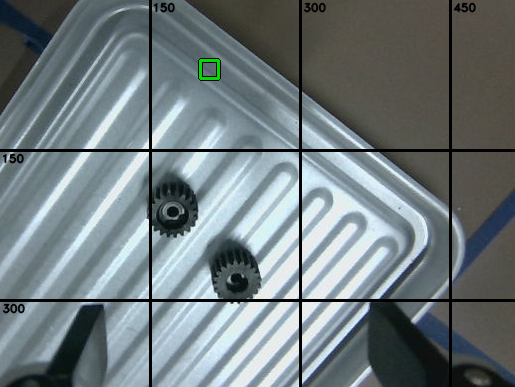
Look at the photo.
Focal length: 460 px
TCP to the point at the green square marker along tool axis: 4 cm
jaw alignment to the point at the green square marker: 1 cm to the left; 9 cm up
